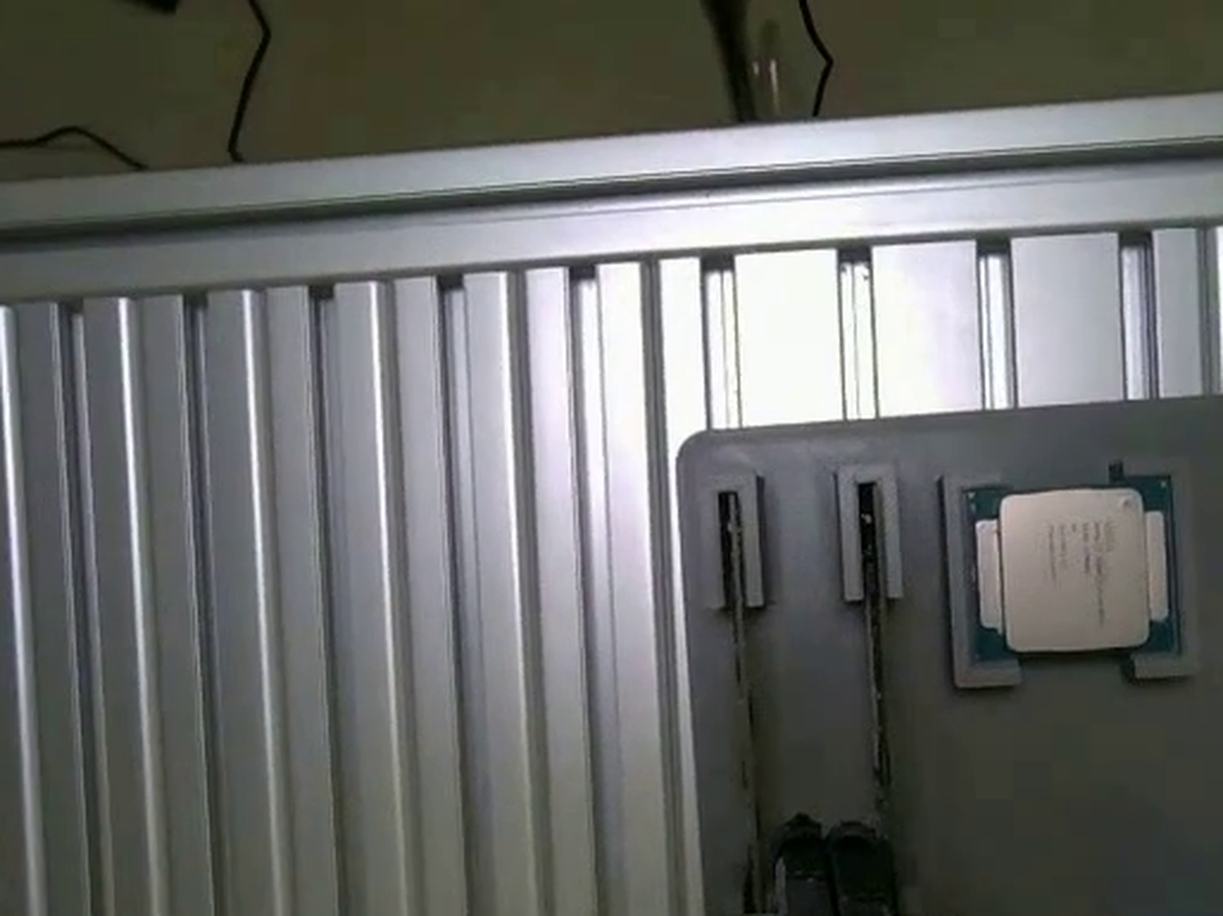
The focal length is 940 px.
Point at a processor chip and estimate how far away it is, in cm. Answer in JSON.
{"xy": [1071, 546], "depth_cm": 24.5}
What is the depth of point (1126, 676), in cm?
25.7
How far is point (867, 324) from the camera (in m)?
0.27
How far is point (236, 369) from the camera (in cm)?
28.1
